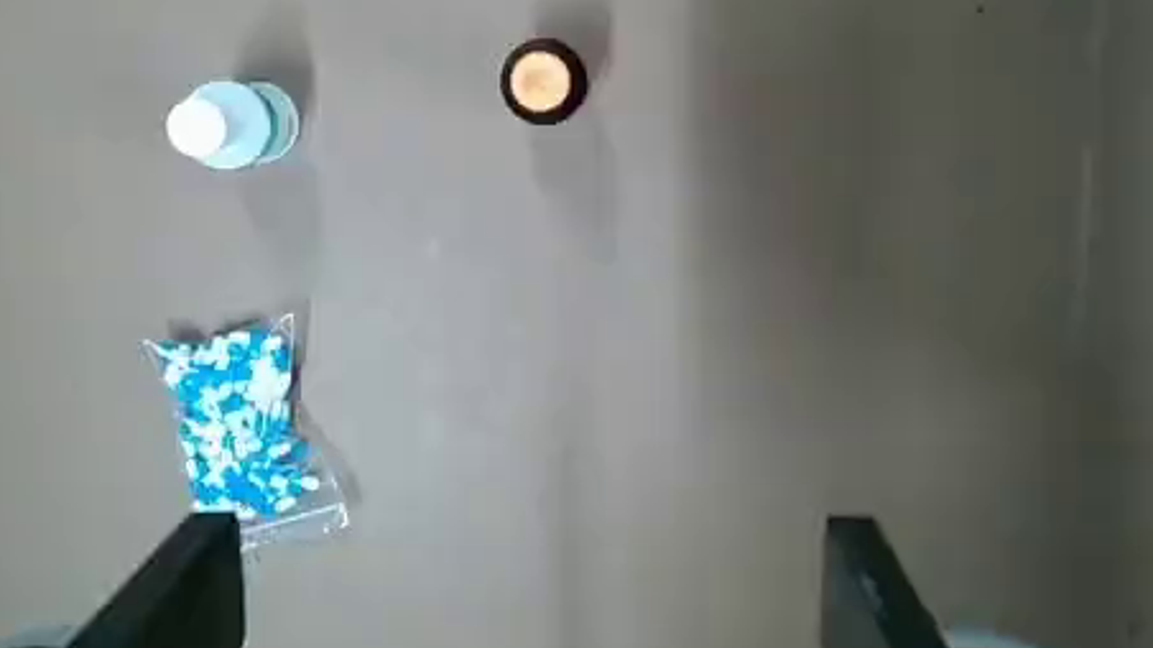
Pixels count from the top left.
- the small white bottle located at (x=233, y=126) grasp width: 4cm
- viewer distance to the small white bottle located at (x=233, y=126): 50cm
